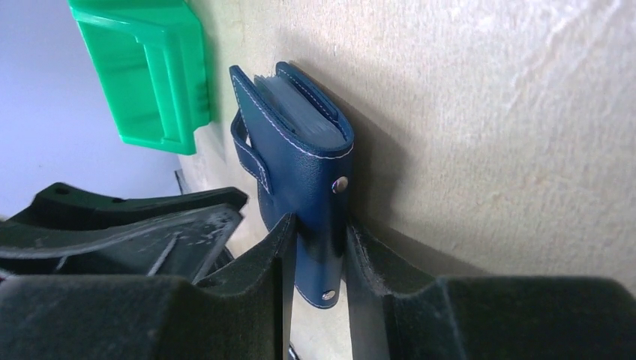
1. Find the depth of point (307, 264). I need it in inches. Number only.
5.8
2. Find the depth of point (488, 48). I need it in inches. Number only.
3.0
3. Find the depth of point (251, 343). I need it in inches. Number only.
2.4
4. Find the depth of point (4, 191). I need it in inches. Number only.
21.5
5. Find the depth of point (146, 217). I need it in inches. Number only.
7.6
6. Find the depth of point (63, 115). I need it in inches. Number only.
21.7
